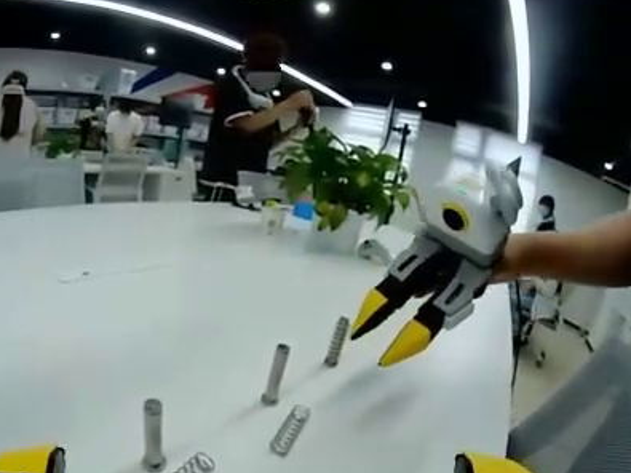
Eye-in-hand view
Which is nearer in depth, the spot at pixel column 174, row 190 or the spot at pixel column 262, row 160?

The spot at pixel column 262, row 160

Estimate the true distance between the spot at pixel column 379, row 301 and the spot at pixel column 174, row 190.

10.5ft

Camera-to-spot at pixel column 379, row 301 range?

1.0ft

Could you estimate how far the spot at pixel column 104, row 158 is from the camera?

8.2ft

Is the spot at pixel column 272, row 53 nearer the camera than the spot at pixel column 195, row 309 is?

No

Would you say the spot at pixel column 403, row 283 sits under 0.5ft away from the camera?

No

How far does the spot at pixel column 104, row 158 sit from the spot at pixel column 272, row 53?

6.6ft

